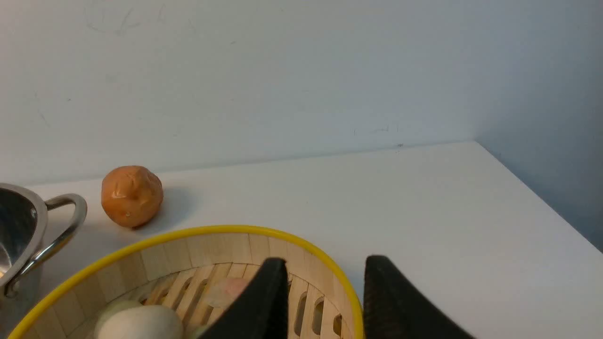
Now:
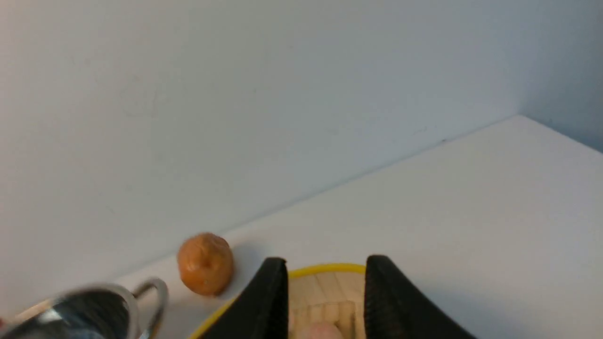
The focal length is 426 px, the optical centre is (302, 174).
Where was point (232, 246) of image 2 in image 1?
[164, 186]
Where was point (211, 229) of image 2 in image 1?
[146, 166]
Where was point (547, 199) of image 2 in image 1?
[479, 224]
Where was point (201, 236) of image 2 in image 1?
[135, 168]
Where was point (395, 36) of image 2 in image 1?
[388, 28]
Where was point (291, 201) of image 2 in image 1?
[237, 161]
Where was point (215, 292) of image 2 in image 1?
[134, 226]
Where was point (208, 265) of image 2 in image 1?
[135, 198]
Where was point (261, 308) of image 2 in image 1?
on the gripper
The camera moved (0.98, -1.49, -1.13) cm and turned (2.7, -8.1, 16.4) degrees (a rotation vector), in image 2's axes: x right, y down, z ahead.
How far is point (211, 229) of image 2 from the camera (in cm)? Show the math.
Same point in image 1: (146, 166)
Lens distortion: small
Corrected for the turn = (146, 166) rotated by (-2.7, 8.1, -16.4) degrees = (217, 220)
Parallax in y = 220 - 229 = -9 px, too small to triangulate
Depth by eye ≈ 58.1 cm
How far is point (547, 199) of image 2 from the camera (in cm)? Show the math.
Same point in image 1: (479, 224)
Lens distortion: small
Corrected for the turn = (479, 224) rotated by (-2.7, 8.1, -16.4) degrees = (565, 183)
Parallax in x = 565 - 547 = 18 px
Pixels from centre = 565 - 302 = 263 px
Depth = (focal length × move right - pixels from centre × move ahead) / parallax = (426 × 0.98 - 263 × (-1.13)) / 18 = (417.48 - (-297.19)) / 18 = 714.67 / 18 = 39.7 cm
